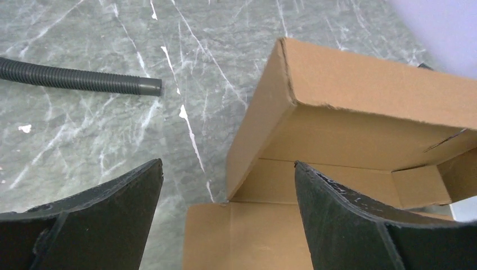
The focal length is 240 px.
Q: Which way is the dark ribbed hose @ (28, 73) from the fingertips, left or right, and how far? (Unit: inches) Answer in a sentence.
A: The sideways correction needed to align the end effector with the dark ribbed hose @ (28, 73) is 9.6 inches left.
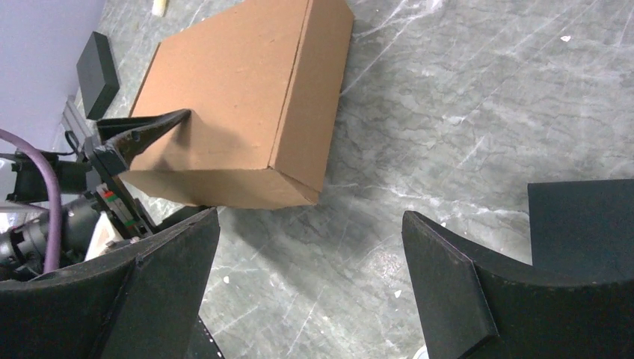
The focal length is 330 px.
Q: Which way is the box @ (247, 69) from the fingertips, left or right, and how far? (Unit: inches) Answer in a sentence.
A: The sideways correction needed to align the end effector with the box @ (247, 69) is 2.4 inches left.
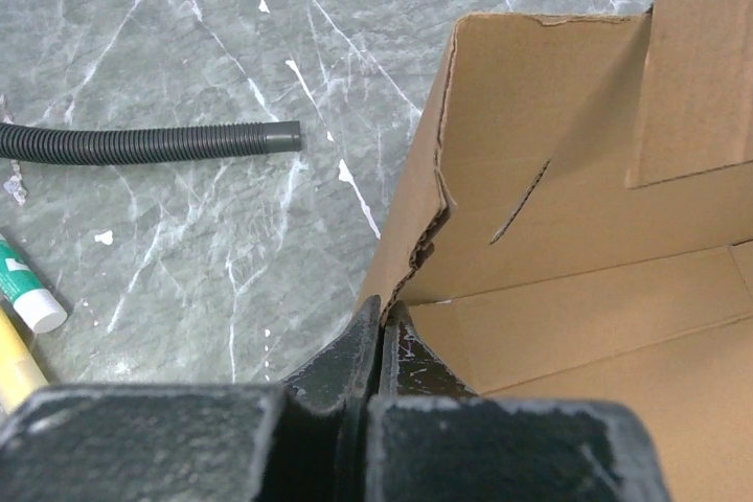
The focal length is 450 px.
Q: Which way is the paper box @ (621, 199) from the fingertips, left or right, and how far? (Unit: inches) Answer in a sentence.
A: The sideways correction needed to align the end effector with the paper box @ (621, 199) is 4.5 inches right.
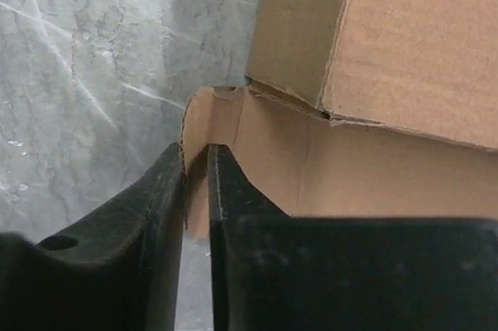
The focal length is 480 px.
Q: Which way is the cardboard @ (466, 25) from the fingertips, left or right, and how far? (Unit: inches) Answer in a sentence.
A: The sideways correction needed to align the end effector with the cardboard @ (466, 25) is 2.7 inches right.
